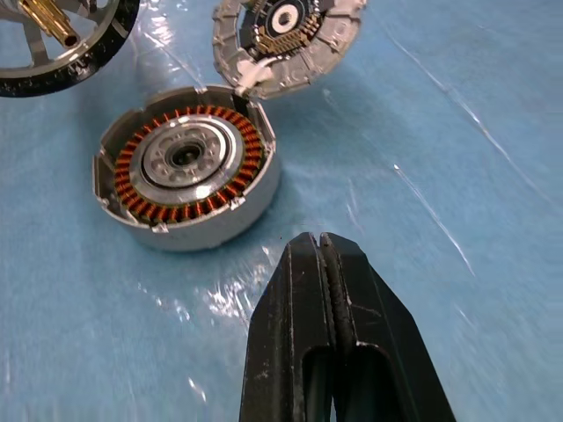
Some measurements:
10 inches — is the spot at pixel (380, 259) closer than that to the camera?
Yes
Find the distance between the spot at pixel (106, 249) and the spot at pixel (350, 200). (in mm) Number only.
133
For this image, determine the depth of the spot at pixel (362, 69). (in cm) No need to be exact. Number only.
24
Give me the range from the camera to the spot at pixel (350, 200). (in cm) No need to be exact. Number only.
19
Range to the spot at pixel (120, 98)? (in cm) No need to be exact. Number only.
25
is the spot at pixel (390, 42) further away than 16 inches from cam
No
